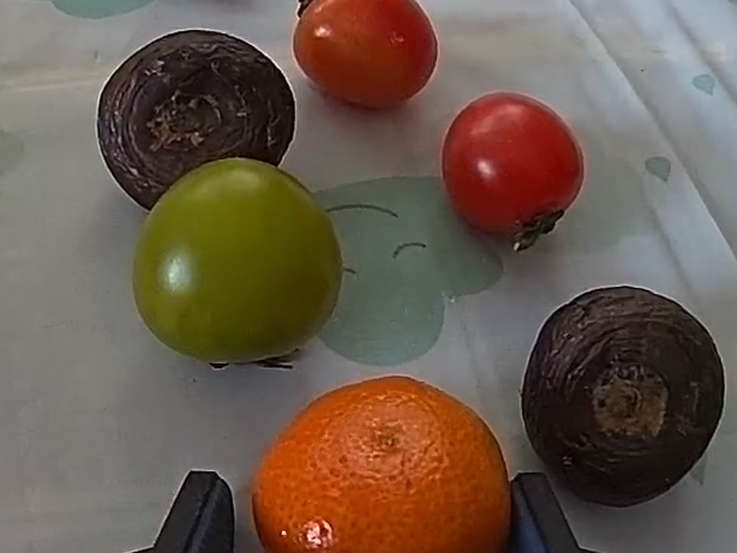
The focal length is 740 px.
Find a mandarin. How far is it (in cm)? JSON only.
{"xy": [382, 497], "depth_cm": 10.1}
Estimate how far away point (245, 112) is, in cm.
14.2
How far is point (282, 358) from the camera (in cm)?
14.4
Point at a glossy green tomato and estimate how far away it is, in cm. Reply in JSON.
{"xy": [235, 259], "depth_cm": 11.7}
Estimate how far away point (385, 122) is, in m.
0.179
